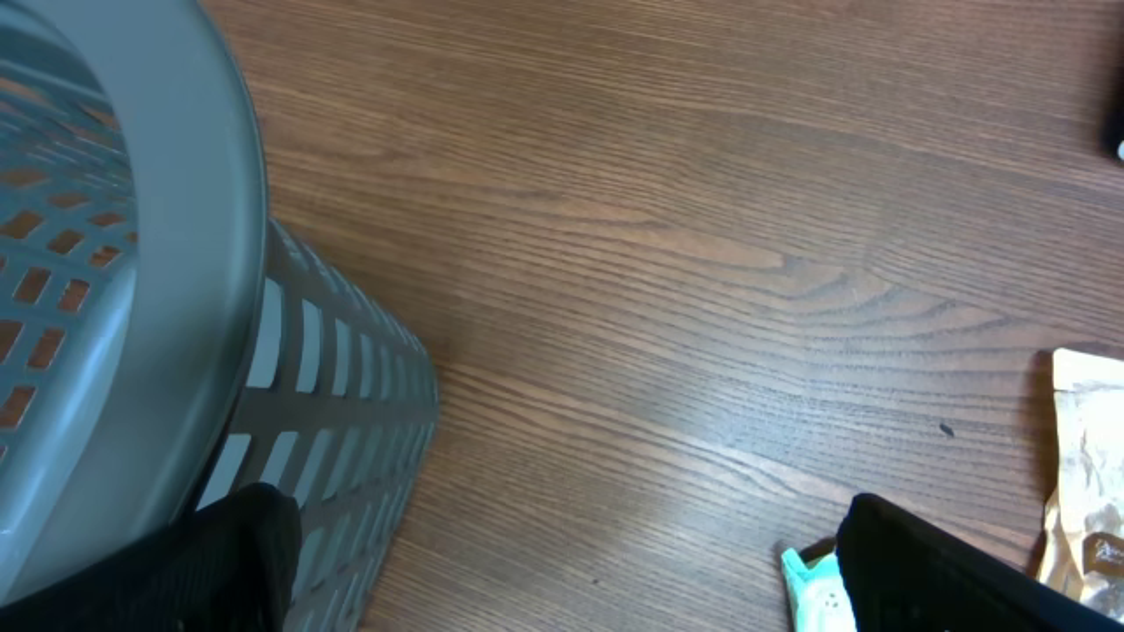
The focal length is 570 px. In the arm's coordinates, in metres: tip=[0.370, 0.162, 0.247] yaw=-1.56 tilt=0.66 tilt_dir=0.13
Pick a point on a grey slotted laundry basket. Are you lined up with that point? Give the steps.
Grey slotted laundry basket: at (188, 334)
Going straight down, the gripper lands at: (599, 457)
Offset right in the picture ≈ -0.052 m
Offset up in the picture ≈ 0.028 m
Picture right, in the arm's axes = (cos(yaw), sin(yaw)) = (cos(-1.56), sin(-1.56)) = (0.011, -1.000)
Picture up, in the arm's axes = (-sin(yaw), cos(yaw)) = (1.000, 0.011)
Move = offset right * picture right + offset up * picture up = -0.052 * (0.011, -1.000) + 0.028 * (1.000, 0.011) = (0.027, 0.052) m
New position = tip + move = (0.370, 0.162) + (0.027, 0.052) = (0.397, 0.214) m
Distance to move = sqrt(0.027^2 + 0.052^2) = 0.059 m
Lined up (within 0.02 m)? 0.059 >= 0.02, so no
